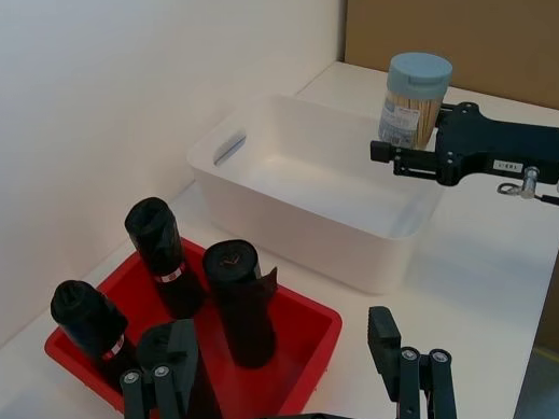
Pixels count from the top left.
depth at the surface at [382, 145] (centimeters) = 37.7
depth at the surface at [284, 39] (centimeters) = 75.5
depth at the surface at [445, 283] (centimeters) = 51.8
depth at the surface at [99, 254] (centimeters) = 56.8
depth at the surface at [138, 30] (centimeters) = 48.6
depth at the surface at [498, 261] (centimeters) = 53.8
